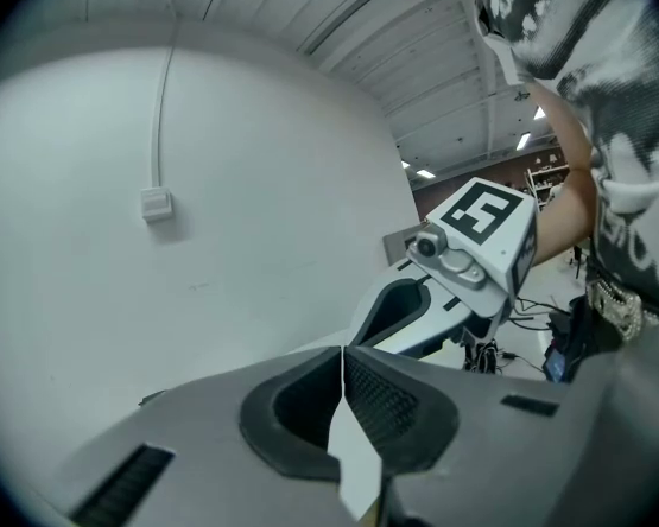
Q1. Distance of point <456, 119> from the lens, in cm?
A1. It's about 214.0 cm away.

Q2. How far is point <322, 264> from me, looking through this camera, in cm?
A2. 82.9 cm, roughly.

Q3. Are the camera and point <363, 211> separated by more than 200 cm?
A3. no

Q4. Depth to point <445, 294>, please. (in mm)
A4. Its depth is about 126 mm.

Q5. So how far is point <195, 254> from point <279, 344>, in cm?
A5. They're about 43.1 cm apart.

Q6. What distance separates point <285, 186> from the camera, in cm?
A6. Estimated at 74.5 cm.

